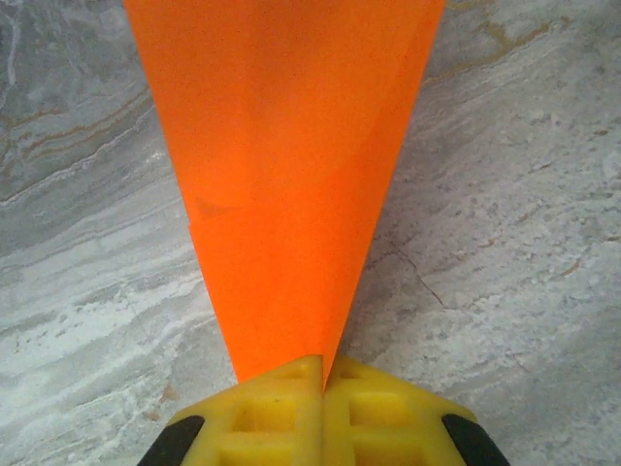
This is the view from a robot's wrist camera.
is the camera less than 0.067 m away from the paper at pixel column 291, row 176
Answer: Nope.
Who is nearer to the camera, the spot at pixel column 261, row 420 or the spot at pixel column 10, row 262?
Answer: The spot at pixel column 261, row 420.
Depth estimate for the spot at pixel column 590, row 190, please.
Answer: 0.094 m.
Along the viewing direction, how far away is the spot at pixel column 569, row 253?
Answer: 0.094 m.
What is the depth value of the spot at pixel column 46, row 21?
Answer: 0.111 m.
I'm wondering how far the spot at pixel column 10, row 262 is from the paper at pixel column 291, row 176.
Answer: 0.085 m.
